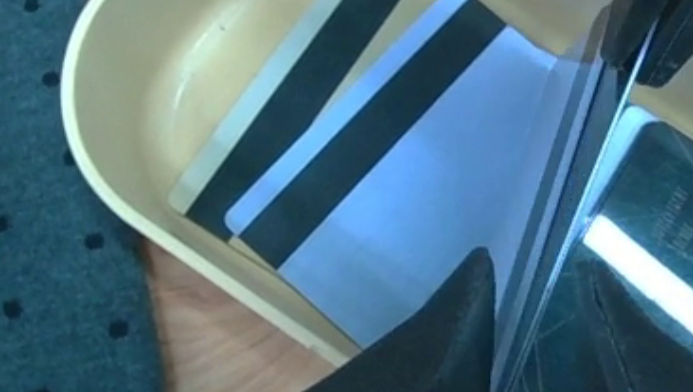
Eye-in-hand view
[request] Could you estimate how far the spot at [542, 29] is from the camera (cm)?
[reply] Approx. 20.8 centimeters.
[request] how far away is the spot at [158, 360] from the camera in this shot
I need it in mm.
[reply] Approx. 209 millimeters.
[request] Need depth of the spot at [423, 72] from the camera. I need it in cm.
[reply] Approx. 21.1 centimeters.
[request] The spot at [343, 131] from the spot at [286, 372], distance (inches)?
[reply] Approx. 2.4 inches.
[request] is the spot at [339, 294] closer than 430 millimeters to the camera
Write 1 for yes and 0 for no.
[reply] 1
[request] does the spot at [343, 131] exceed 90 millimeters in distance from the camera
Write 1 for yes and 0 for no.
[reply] 1
